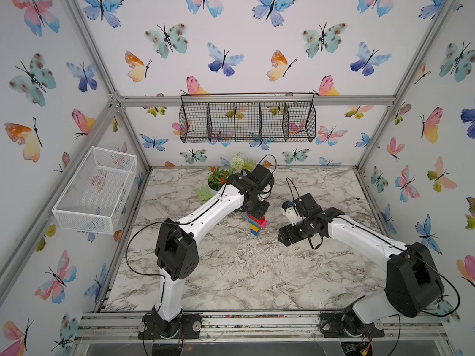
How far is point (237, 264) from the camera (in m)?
0.90
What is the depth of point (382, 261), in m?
0.48
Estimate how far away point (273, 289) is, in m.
0.84
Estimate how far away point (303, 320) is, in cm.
77.3
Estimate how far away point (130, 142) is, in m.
1.09
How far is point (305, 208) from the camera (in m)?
0.71
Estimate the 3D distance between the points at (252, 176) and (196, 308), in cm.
51.4
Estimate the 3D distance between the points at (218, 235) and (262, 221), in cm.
22.5
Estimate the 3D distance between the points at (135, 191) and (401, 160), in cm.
127.6
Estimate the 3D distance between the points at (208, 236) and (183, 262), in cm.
49.1
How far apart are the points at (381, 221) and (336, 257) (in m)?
0.35
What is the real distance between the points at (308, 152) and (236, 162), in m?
0.45
